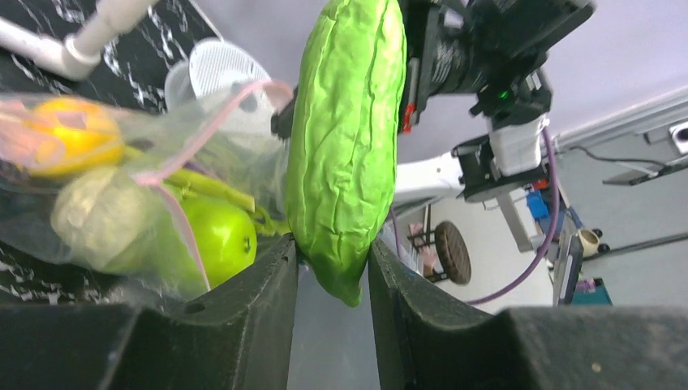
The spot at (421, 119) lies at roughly 29.4 in from the camera.
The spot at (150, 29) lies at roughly 21.4 in from the camera.
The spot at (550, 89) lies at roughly 12.7 in from the camera.
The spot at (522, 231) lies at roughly 32.7 in from the camera.
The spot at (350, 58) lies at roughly 4.6 in from the camera.
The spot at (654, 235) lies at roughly 90.8 in from the camera.
